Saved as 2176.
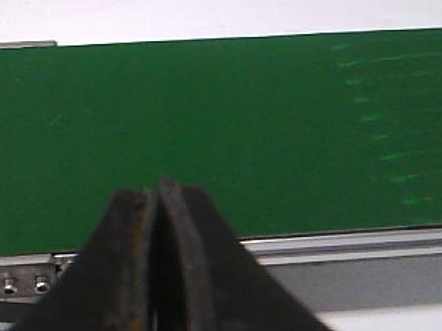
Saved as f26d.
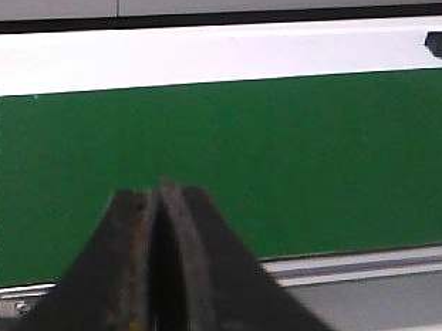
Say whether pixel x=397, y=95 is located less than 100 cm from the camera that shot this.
yes
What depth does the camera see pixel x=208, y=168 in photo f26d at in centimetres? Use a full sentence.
The estimated depth of pixel x=208, y=168 in photo f26d from the camera is 41 cm.
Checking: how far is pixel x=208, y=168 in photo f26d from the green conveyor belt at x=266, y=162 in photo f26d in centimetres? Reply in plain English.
Straight-line distance, pixel x=208, y=168 in photo f26d to the green conveyor belt at x=266, y=162 in photo f26d: 4 cm.
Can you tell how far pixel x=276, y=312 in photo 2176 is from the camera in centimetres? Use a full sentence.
The range from the camera to pixel x=276, y=312 in photo 2176 is 8 cm.
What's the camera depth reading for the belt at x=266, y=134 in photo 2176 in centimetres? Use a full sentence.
The belt at x=266, y=134 in photo 2176 appears at a camera distance of 39 cm.
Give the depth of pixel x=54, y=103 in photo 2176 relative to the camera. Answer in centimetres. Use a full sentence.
The depth at pixel x=54, y=103 in photo 2176 is 39 cm.
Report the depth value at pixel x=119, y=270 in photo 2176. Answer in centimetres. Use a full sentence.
The distance between the camera and pixel x=119, y=270 in photo 2176 comes out to 9 cm.
